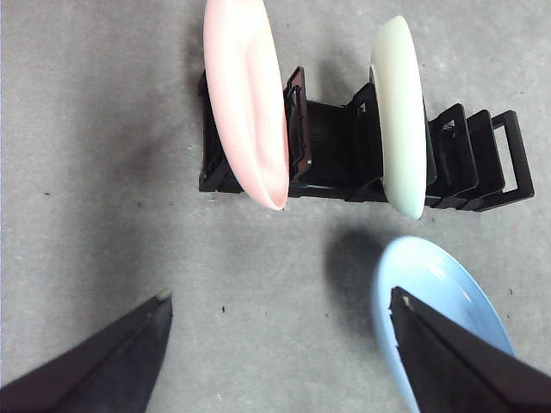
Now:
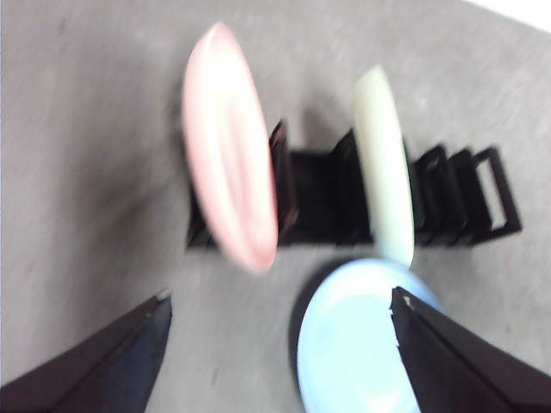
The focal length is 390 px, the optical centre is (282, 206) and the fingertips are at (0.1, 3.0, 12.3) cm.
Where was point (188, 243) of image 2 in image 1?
[202, 182]
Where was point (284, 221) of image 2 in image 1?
[297, 167]
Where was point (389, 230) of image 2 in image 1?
[402, 181]
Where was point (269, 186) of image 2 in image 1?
[282, 133]
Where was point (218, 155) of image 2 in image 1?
[237, 96]
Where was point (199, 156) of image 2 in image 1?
[218, 95]
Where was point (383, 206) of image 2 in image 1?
[398, 156]
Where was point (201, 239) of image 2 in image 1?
[215, 178]
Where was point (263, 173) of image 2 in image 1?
[277, 120]
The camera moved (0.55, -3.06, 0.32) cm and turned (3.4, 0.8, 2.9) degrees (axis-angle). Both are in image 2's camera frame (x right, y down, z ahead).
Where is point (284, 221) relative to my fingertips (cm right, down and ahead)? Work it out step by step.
Same point in image 1: (297, 167)
Lens distortion: small
Corrected for the turn = (297, 167) rotated by (-3.4, -0.8, -2.9) degrees = (290, 190)
Parallax in y = 190 − 221 = -31 px
Pixels from centre = 190 − 206 = -16 px
Depth = (focal length × move down − pixels from centre × move ahead) / parallax = (390 × (-3.06) − (-16) × 0.32) / (-31) = (-1193.4 − (-5.12)) / (-31) = -1188.28 / (-31) = 38.3 cm
Right of the camera = (x − centre x) × depth / focal length = (284 − 282) × 38.3 / 390 = 0.2 cm
Down from the camera = (y − centre y) × depth / focal length = (221 − 206) × 38.3 / 390 = 1.5 cm
From the fingertips = (right, down, depth) − fingertips = (0.2, 1.5, 38.3) − (0.1, 3.0, 12.3) = (0.1, -1.5, 26.0) cm
Would closing now pinch that exact spot? no
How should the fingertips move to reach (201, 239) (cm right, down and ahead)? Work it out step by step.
Same point in image 1: (215, 178)
Lens distortion: small
Corrected for the turn = (215, 178) rotated by (-3.4, -0.8, -2.9) degrees = (209, 205)
Parallax in y = 205 − 239 = -34 px
Pixels from centre = 205 − 206 = -1 px
Depth = (focal length × move down − pixels from centre × move ahead) / parallax = (390 × (-3.06) − (-1) × 0.32) / (-34) = (-1193.4 − (-0.32)) / (-34) = -1193.08 / (-34) = 35.1 cm
Right of the camera = (x − centre x) × depth / focal length = (201 − 282) × 35.1 / 390 = -7.3 cm
Down from the camera = (y − centre y) × depth / focal length = (239 − 206) × 35.1 / 390 = 3.0 cm
From the fingertips = (right, down, depth) − fingertips = (-7.3, 3.0, 35.1) − (0.1, 3.0, 12.3) = (-7.4, 0.0, 22.8) cm
Would closing now pinch that exact spot? no
